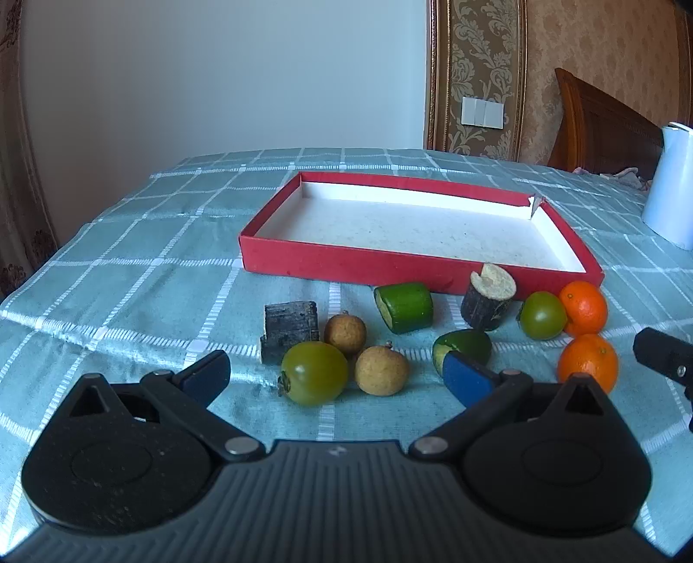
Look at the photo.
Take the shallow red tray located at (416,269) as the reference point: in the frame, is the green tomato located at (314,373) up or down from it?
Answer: Down.
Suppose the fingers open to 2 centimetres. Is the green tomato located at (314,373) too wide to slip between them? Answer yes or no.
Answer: Yes.
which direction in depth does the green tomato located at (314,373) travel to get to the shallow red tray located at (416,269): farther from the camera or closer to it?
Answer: Farther.
